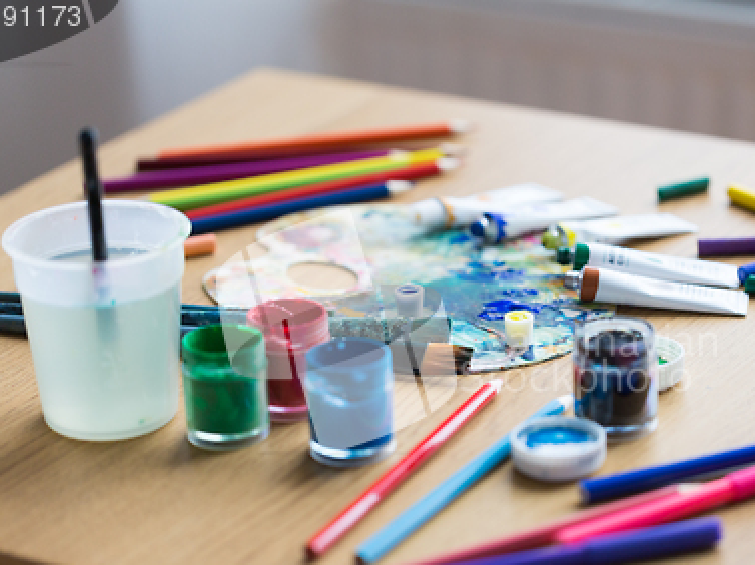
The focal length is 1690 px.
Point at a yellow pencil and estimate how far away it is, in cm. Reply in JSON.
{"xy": [289, 179], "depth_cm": 98.4}
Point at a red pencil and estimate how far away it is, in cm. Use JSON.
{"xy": [311, 145], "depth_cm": 104.7}
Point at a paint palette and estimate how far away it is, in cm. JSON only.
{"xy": [413, 261], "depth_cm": 88.9}
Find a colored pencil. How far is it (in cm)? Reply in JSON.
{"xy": [491, 545], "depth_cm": 63.9}
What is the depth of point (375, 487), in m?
0.68
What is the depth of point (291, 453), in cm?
71.0
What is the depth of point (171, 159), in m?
1.03
